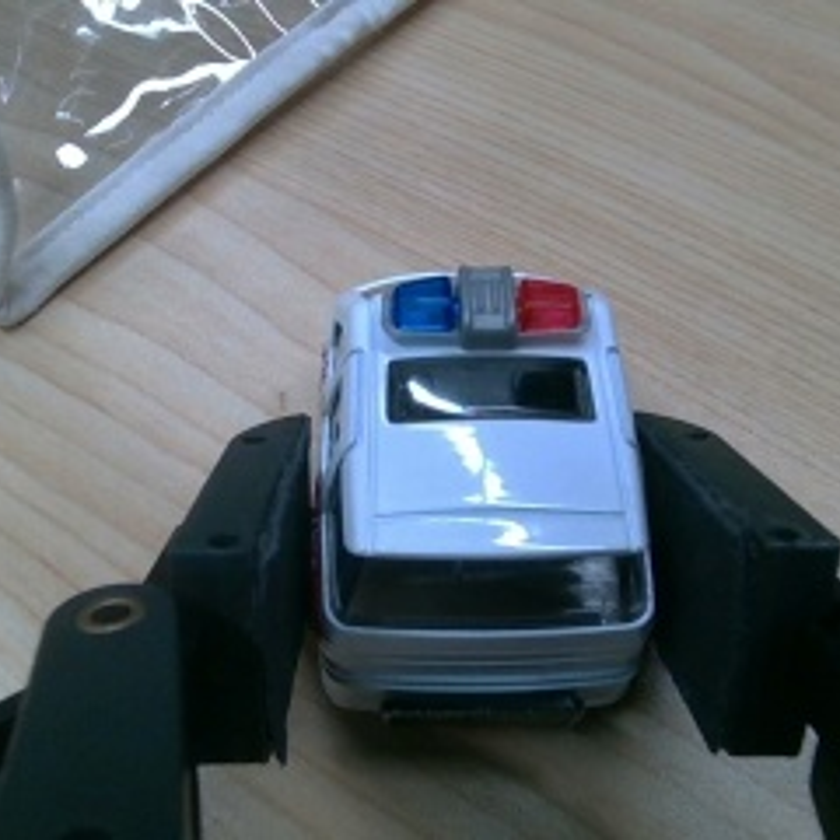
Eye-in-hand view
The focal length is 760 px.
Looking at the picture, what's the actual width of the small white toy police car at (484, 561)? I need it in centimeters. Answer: 3.4
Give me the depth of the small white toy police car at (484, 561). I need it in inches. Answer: 2.9
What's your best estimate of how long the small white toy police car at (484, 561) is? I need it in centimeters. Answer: 5.0
